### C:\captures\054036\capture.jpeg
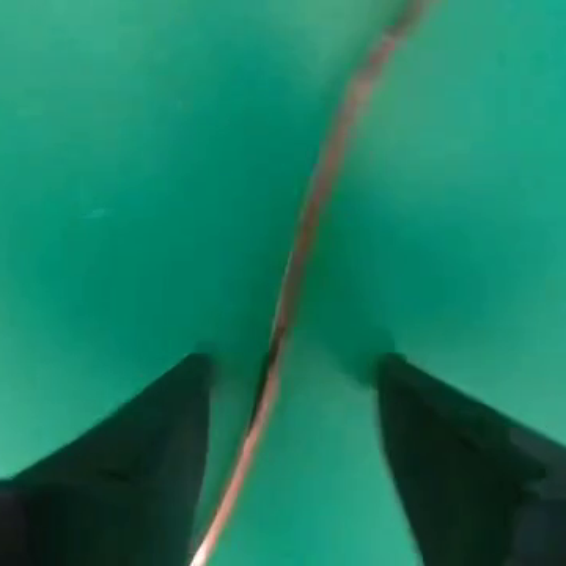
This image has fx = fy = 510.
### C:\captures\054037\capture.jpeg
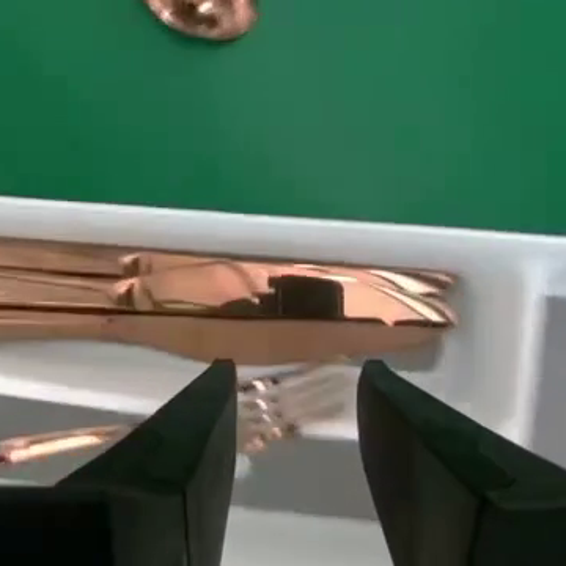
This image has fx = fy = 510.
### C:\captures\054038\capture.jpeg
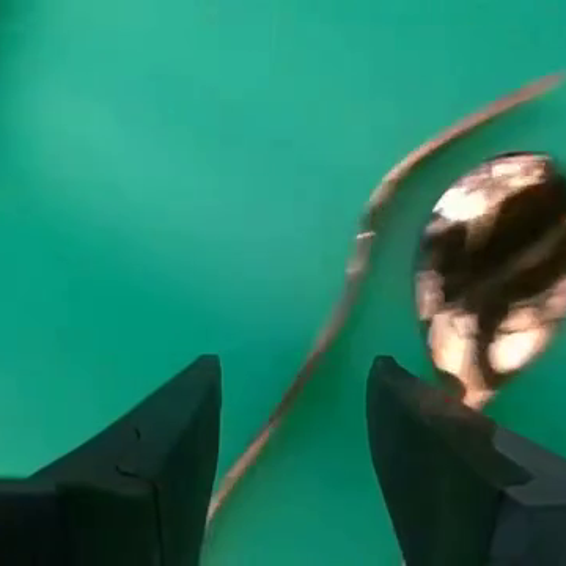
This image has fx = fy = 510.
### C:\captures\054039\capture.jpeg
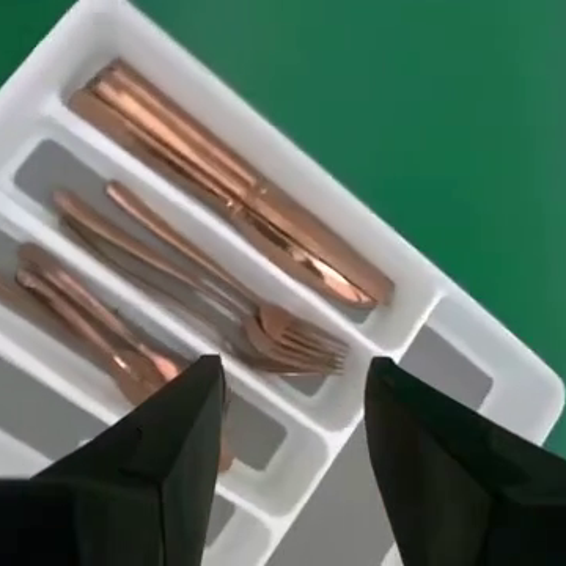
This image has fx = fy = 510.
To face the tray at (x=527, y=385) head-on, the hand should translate 183 millimetres right and 131 millimetres down.
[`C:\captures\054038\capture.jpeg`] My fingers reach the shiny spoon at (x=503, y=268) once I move 48 millimetres right, 19 millimetres up and 14 millimetres forward.
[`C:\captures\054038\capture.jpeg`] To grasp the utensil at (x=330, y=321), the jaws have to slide right.
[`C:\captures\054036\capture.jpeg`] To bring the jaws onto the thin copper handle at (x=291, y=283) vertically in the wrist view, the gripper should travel 19 millimetres up.
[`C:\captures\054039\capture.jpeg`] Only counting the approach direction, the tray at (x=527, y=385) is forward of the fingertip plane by 206 millimetres.
